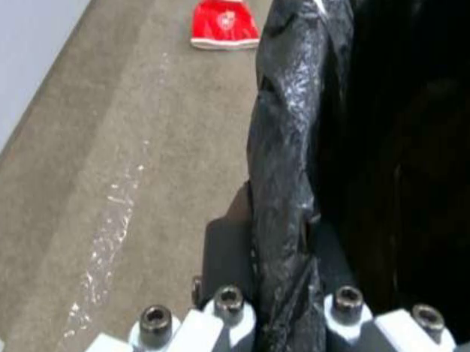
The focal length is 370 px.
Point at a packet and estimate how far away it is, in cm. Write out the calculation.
Pixel: (224, 22)
Edge pixels: (191, 19), (254, 19)
Span in pixels = 254 − 191 = 63 px
True span ≈ 15.0 cm
Distance from the camera = focal length × true span / span in pixels = 370 × 15.0 / 63 = 88.1 cm
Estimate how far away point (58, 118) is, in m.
0.731
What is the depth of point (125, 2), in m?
0.935
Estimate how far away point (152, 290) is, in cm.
57.9
